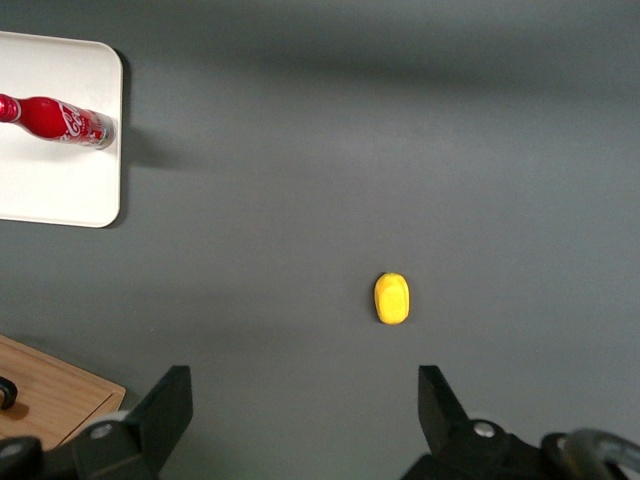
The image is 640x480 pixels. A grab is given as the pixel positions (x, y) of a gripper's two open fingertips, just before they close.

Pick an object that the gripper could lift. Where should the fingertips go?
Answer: [[367, 297], [411, 295]]

